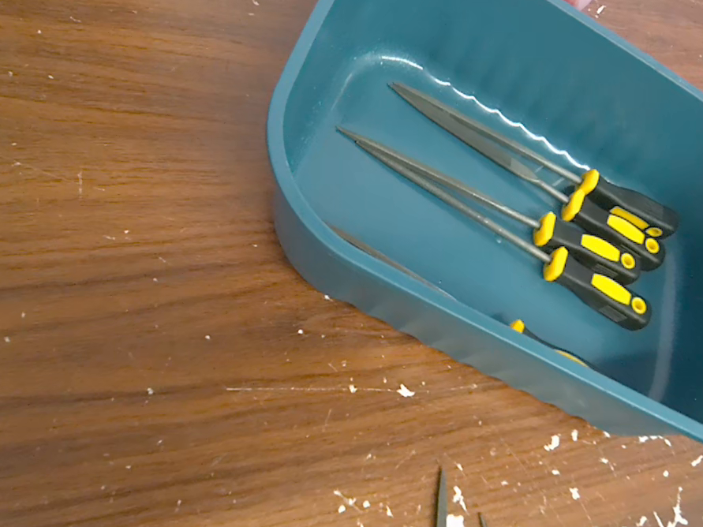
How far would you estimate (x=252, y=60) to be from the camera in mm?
277

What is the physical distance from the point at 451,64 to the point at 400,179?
0.216 ft

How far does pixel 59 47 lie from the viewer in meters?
0.251

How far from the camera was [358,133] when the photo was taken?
0.899 feet

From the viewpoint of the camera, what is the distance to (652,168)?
29.1 cm

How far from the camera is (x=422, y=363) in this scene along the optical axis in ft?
0.815

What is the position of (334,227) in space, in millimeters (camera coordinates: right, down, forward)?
(-8, -15, 256)

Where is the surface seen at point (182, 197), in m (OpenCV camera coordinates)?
(-0.075, -0.026, 0.242)

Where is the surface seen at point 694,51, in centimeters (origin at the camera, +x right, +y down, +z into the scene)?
(25.8, -14.7, 39.9)

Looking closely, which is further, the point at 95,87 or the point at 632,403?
the point at 95,87

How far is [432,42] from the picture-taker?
0.277 m

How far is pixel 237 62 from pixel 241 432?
16.9cm

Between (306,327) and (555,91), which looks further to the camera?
(555,91)

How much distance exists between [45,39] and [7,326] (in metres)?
0.125

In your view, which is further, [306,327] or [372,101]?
[372,101]

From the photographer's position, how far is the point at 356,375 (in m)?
0.237

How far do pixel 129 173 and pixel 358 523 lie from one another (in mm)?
172

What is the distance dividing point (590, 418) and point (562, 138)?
0.468 ft

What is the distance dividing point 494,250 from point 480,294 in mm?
25

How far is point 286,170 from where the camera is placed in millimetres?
184

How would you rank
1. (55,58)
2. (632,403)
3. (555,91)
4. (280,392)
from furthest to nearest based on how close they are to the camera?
(555,91) > (55,58) > (280,392) > (632,403)

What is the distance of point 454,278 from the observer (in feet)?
0.874

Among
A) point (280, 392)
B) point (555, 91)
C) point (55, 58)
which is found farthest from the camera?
point (555, 91)
